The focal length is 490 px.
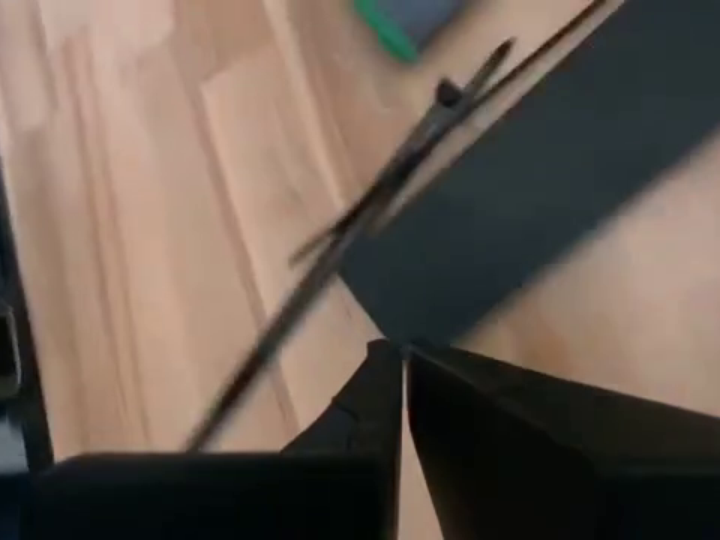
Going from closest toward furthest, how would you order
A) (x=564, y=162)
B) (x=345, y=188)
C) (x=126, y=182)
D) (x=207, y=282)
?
(x=564, y=162) → (x=345, y=188) → (x=207, y=282) → (x=126, y=182)

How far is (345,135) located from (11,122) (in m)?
0.212

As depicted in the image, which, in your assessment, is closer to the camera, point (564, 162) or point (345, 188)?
point (564, 162)

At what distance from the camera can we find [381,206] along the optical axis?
0.187m

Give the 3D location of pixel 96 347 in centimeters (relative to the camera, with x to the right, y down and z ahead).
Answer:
(-12.9, 3.8, 23.5)

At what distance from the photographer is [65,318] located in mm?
244

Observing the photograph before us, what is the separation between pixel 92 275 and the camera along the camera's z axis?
9.45 inches

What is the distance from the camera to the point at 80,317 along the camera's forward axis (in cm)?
24.1

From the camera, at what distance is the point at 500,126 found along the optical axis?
0.561 ft

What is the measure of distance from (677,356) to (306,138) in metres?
0.153

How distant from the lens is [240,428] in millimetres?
201

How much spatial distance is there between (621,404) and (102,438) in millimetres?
239

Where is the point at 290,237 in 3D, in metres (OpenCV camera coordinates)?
(-0.029, -0.013, 0.200)

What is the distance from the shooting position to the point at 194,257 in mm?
218

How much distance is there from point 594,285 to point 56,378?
0.825 ft

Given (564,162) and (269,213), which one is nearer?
(564,162)

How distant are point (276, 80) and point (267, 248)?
73 mm

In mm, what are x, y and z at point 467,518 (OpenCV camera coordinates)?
(16, 37, 72)

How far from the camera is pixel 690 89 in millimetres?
150

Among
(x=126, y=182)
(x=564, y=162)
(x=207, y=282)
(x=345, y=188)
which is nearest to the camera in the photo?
(x=564, y=162)

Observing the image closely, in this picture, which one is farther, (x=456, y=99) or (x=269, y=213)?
(x=269, y=213)

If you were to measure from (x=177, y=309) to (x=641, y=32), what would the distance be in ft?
0.680

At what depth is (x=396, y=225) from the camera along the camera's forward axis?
0.597 ft
